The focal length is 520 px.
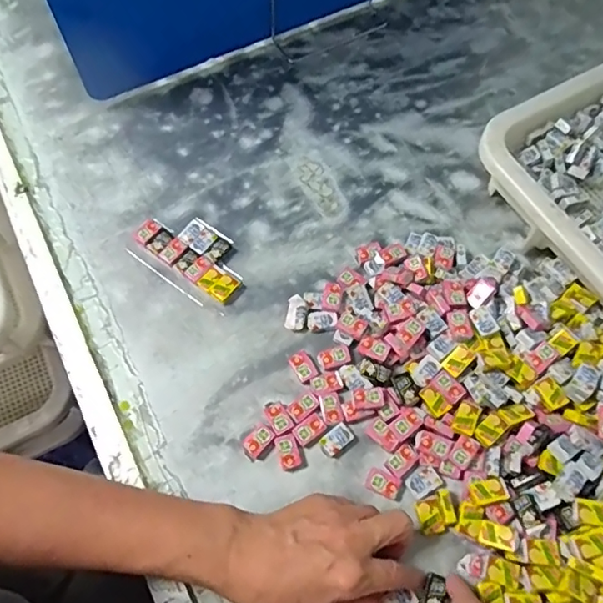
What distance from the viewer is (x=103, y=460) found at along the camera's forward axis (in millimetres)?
429

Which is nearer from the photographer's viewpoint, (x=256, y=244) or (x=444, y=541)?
(x=444, y=541)

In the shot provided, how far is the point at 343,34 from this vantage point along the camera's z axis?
67.2 cm

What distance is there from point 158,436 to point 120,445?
0.032 meters

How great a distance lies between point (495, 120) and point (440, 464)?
329 mm

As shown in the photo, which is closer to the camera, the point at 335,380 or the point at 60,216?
the point at 335,380

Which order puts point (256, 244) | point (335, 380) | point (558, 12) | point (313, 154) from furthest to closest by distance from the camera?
1. point (558, 12)
2. point (313, 154)
3. point (256, 244)
4. point (335, 380)

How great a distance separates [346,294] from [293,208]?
0.121 metres

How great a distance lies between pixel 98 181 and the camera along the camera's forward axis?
565 millimetres

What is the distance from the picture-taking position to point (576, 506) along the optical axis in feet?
1.275

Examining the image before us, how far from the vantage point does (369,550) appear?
349 mm

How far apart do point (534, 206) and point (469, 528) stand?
285mm

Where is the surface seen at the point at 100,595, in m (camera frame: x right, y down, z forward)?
(-0.146, 0.214, 0.380)

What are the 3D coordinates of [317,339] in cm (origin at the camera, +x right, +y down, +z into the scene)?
(1.5, 3.4, 48.0)

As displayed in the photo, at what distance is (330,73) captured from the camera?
0.635 metres

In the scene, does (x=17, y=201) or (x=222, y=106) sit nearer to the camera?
(x=17, y=201)

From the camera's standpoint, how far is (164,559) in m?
0.327

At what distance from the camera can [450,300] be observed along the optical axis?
1.513 feet

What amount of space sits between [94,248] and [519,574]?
0.472m

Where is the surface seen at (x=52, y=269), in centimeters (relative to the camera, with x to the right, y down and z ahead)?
(-24.4, -3.1, 51.3)

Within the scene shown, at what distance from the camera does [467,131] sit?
0.598 metres

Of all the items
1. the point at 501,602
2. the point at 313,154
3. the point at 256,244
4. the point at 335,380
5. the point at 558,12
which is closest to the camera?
the point at 501,602

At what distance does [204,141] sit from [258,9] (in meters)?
0.243
